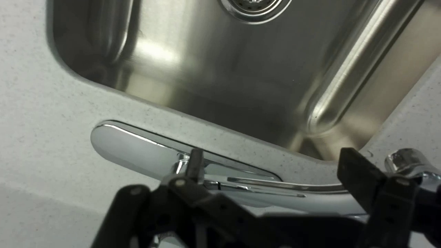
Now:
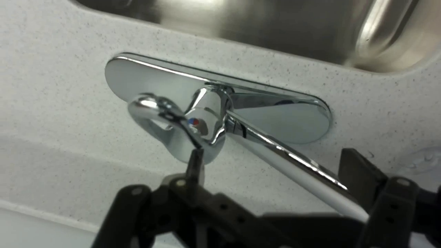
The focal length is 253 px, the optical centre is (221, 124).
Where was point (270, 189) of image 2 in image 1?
hidden
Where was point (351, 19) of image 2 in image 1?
[305, 99]
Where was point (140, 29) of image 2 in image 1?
[131, 105]
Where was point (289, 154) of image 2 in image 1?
hidden
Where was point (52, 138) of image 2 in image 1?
[19, 180]
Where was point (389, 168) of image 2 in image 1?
hidden
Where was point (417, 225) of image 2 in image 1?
on the gripper
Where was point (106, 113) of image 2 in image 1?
[84, 165]
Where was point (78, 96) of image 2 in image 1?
[56, 148]
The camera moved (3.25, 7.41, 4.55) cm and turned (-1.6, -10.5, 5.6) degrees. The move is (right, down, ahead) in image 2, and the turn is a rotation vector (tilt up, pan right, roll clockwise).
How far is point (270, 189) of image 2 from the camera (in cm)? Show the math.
In image 1: hidden, so can't triangulate
Estimated depth ≈ 34.4 cm
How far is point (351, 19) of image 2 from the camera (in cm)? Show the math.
In image 1: (305, 99)
Lens distortion: small
With the camera's turn undone = (305, 99) rotated by (1.6, 10.5, -5.6) degrees = (357, 78)
Shift in y = 78 - 19 = 59 px
Pixels from centre = 78 - 124 = -46 px
Depth = (focal length × move down - pixels from centre × move ahead) / shift = (253 × 7.41 - (-46) × 4.55) / 59 = (1874.73 - (-209.3)) / 59 = 2084.03 / 59 = 35.3 cm
